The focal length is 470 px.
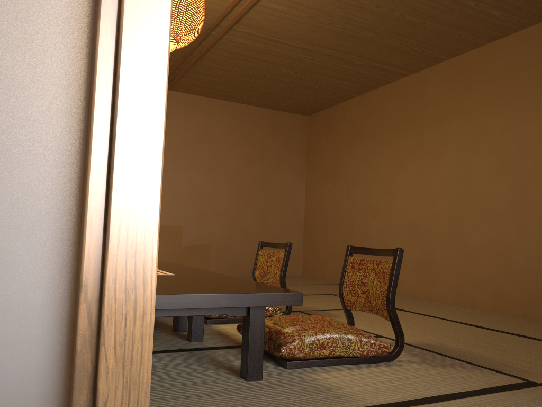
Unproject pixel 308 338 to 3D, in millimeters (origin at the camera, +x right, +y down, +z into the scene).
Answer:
(164, 552, 2066)

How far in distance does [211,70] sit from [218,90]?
29.9 inches

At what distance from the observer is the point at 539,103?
13.0ft

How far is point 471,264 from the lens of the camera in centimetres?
445

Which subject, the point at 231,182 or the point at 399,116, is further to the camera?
the point at 231,182

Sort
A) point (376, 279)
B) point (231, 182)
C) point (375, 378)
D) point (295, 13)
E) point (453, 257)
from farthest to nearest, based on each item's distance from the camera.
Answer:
point (231, 182), point (453, 257), point (295, 13), point (376, 279), point (375, 378)

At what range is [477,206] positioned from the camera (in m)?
4.44

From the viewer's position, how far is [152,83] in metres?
0.24

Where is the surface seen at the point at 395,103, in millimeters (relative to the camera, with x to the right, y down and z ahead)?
(1472, -1295, 5542)

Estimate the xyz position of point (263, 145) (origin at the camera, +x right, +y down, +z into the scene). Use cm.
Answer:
(-11, -99, 693)

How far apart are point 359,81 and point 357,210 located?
5.25 ft

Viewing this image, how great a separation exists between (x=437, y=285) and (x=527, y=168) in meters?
1.45

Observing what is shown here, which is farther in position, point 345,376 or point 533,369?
point 533,369

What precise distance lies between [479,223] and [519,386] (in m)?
2.70

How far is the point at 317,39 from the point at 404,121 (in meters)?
1.52

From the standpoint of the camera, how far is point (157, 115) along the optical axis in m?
0.24

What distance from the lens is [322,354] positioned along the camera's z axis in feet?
6.85

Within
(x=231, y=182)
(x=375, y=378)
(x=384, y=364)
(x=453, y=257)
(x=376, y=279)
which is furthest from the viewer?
(x=231, y=182)

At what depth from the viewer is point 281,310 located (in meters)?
3.19

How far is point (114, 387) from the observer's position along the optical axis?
0.22 m

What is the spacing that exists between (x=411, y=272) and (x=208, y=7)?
337cm

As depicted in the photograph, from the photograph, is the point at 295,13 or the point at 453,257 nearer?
the point at 295,13

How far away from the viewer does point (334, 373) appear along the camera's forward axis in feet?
6.57
